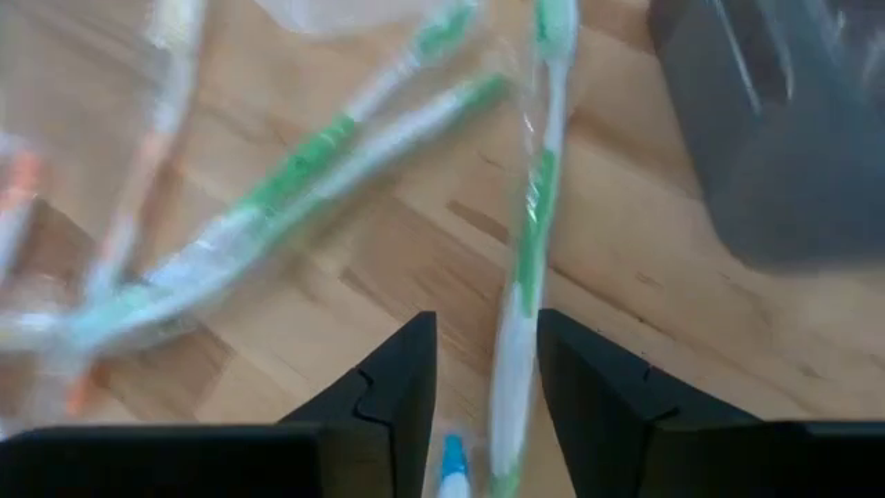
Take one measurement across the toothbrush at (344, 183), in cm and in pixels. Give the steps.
Actual size ≈ 18.8 cm
Endpoints: (74, 347), (505, 86)
Apparent size = √((505 − 74)² + (347 − 86)²) = 504 px
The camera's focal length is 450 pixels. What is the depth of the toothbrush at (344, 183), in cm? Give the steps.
Distance from the camera = focal length × actual size ÷ apparent size = 450 × 18.8 ÷ 504 = 16.8 cm
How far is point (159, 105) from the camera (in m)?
0.20
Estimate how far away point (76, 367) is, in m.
0.17
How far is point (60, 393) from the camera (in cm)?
17.5
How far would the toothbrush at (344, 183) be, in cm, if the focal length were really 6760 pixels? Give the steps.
Distance from the camera = focal length × actual size ÷ apparent size = 6760 × 18.8 ÷ 504 = 252.2 cm
